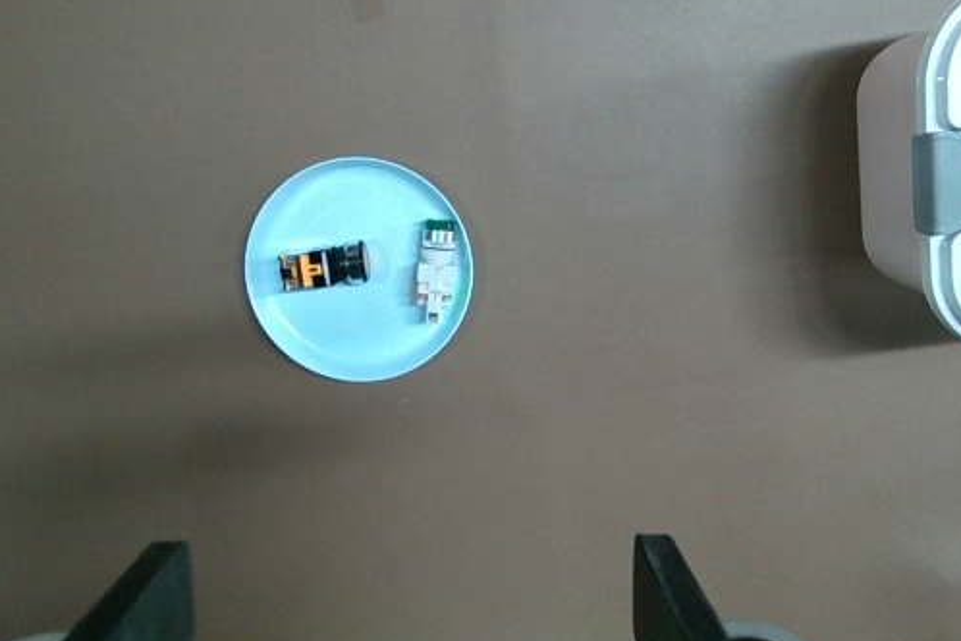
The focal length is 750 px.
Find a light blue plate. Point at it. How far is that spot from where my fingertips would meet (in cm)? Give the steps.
Where the fingertips would meet: pixel (418, 553), depth ≈ 16.4 cm
Light blue plate: pixel (367, 331), depth ≈ 62.9 cm
Forward = object depth − fingertip depth = 62.9 − 16.4 = 46.5 cm
Right of the fingertips ≈ -7.2 cm
Down from the fingertips ≈ -1.2 cm
Distance = √(forward² + right² + down²) = √(46.5² + (-7.2)² + (-1.2)²) = 47.1 cm
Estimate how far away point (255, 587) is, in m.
0.673
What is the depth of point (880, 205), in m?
0.555
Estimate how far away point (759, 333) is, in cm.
63.6
